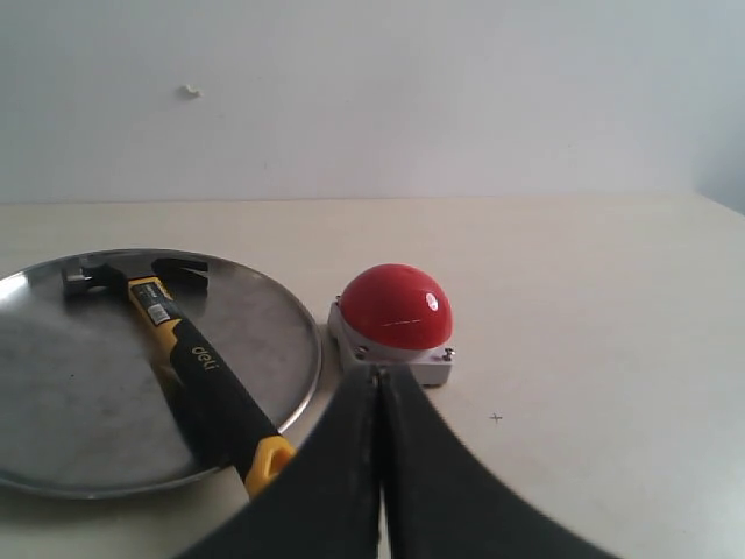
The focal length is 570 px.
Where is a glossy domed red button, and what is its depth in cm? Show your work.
Position in the image: (391, 303)
Edges: (340, 307), (449, 307)
Size in the image = 449 - 340 = 109 px
Real size ≈ 8.7 cm
Depth = focal length · real size / size in the image = 570 · 8.7 / 109 = 45.5 cm
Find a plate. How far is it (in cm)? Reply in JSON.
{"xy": [91, 430], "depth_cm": 35.2}
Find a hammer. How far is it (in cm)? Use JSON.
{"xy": [257, 448], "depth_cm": 31.3}
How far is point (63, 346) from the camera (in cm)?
41.2
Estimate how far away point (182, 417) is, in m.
0.37
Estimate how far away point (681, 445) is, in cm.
43.9
